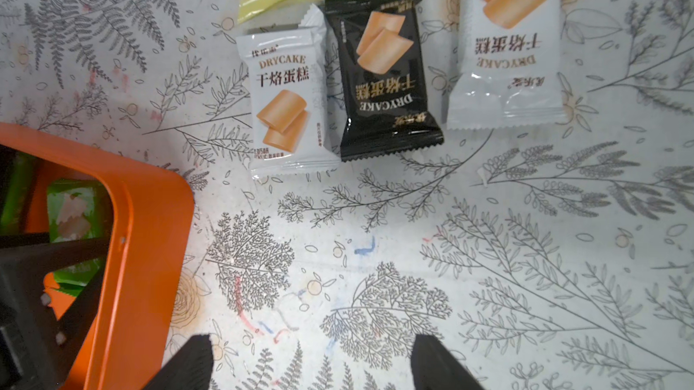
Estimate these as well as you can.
<question>Current distance from fingertips to the box at pixel (150, 203)?
(a) 488 mm (b) 240 mm (c) 992 mm (d) 118 mm</question>
<answer>(d)</answer>
